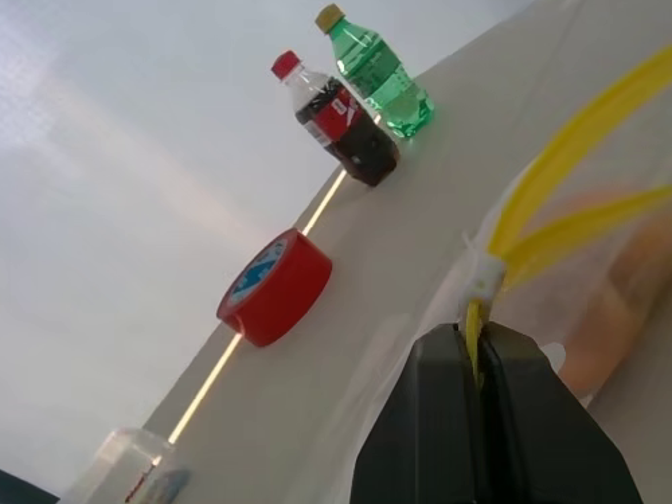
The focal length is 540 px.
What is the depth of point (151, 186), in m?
0.788
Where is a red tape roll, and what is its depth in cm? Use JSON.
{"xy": [282, 281], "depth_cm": 47.0}
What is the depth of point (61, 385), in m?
0.726
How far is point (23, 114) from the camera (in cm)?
69.4
